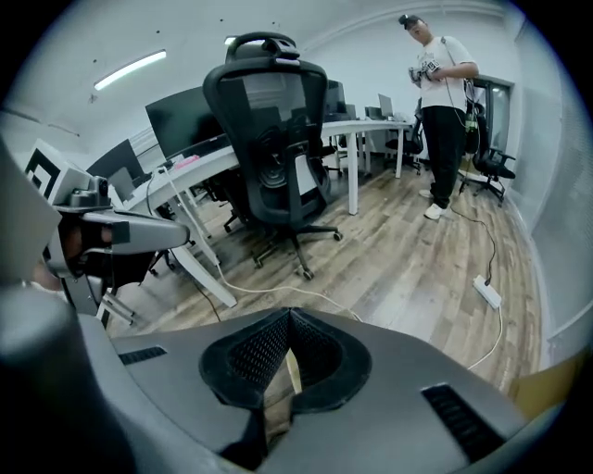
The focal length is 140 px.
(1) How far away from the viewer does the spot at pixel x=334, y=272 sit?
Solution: 82.2 centimeters.
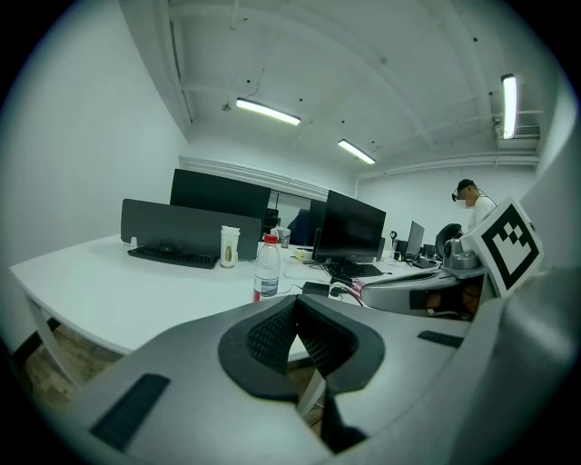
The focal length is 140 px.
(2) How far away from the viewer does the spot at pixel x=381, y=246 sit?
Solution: 121.0 centimeters.
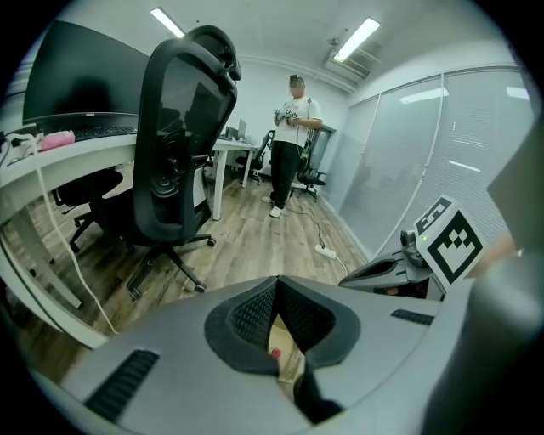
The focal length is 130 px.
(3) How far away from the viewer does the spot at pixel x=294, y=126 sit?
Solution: 129.3 centimeters.
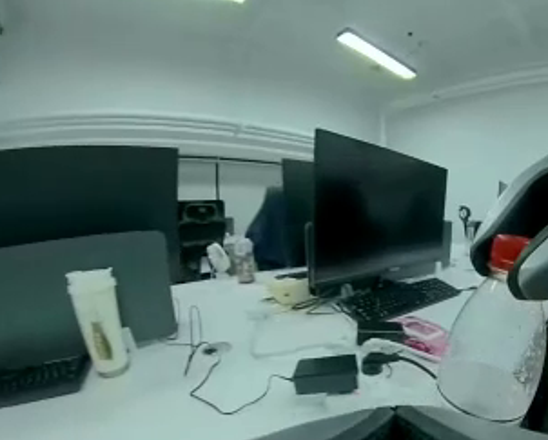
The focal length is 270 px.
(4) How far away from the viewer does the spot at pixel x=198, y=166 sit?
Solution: 372.1 centimeters.
